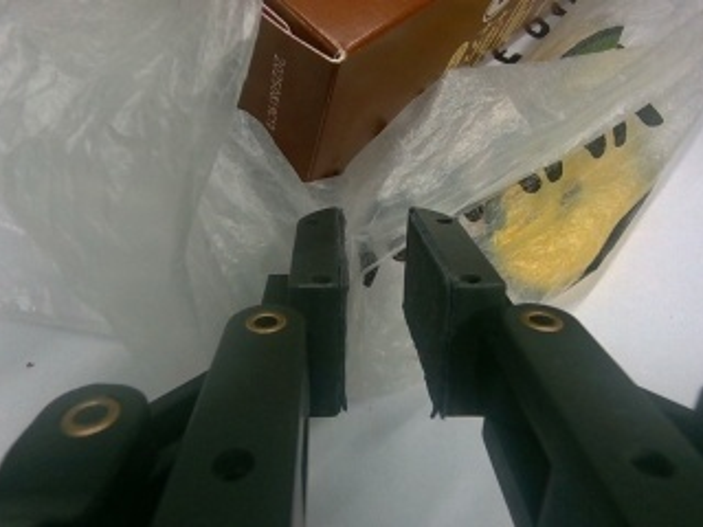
[INFO] nearer of point (458,290) and point (477,71): point (458,290)
[INFO] nearer of point (693,163) and point (49,317): point (49,317)
[INFO] nearer of point (587,301) and point (389,40): point (389,40)
[INFO] direct distance point (458,290)–point (477,71): 75 mm
